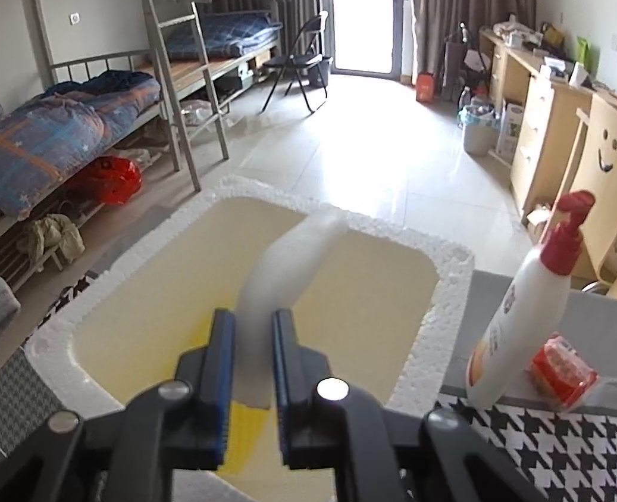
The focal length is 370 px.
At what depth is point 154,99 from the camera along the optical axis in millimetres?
1655

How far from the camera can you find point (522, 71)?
1866 millimetres

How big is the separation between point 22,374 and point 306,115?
2.69m

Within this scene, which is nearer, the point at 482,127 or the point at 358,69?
the point at 482,127

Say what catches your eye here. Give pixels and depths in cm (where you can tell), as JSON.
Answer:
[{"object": "red packet", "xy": [563, 373]}, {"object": "pump bottle", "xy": [520, 321], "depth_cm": 22.1}, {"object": "white foam box", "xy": [449, 298], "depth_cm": 16.9}, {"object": "white sock", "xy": [288, 267], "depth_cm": 13.9}]

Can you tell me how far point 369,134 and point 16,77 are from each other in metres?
2.45

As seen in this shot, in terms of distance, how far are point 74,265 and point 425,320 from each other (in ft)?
5.54

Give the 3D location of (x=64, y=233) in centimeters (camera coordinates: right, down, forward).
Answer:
(-110.3, -6.5, 139.4)

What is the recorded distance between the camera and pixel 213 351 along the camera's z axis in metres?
0.10

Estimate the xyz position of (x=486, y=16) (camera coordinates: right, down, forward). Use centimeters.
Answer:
(178.0, -211.1, 260.9)

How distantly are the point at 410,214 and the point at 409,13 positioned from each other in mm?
2430

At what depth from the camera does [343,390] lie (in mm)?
82

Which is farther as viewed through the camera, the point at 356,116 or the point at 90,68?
the point at 356,116

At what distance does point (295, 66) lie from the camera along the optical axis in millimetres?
2608

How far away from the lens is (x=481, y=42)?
257.1cm

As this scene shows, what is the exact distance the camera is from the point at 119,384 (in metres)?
0.18

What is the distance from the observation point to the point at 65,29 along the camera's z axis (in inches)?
70.11

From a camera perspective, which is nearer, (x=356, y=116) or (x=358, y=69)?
(x=356, y=116)
